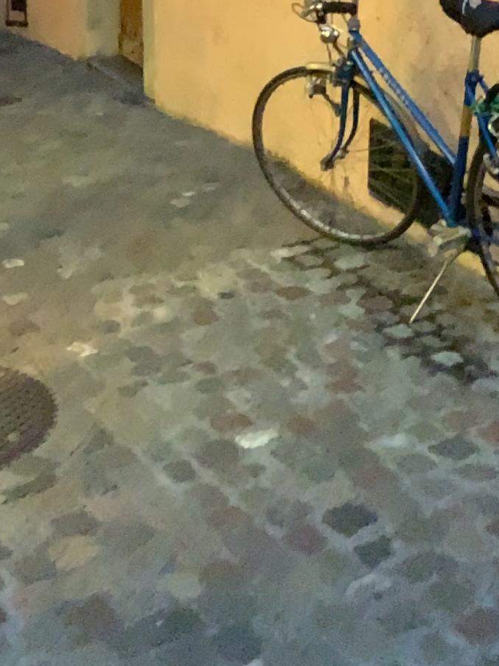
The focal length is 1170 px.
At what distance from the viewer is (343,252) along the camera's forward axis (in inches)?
154

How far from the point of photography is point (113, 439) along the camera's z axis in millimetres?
2799

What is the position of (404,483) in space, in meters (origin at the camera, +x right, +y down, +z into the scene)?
(0.33, 0.32, 2.58)

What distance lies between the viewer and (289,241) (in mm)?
4024

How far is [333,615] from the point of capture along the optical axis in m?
2.16

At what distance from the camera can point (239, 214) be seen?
430cm

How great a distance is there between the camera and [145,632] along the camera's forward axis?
2116mm

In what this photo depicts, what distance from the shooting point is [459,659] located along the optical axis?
6.72 ft

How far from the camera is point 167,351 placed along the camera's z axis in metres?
3.26

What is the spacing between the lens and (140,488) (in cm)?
258
